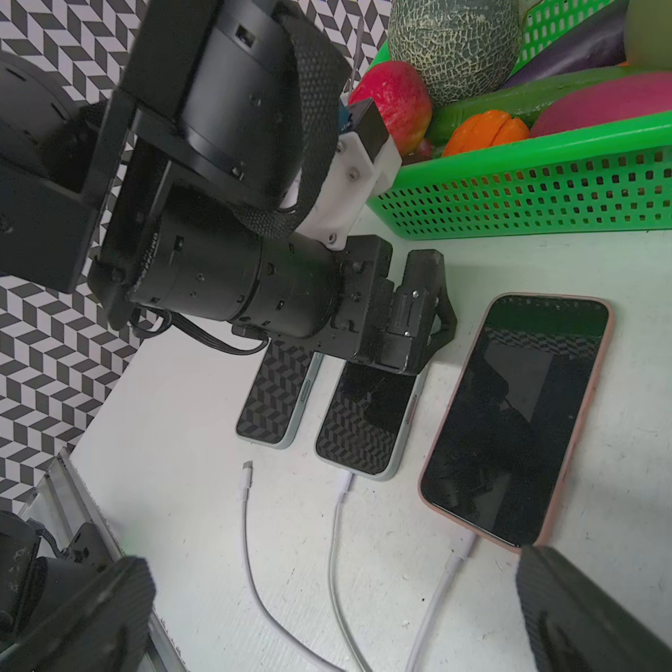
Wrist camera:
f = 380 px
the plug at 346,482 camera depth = 27.1cm
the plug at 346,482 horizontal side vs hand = right
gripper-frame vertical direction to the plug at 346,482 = down
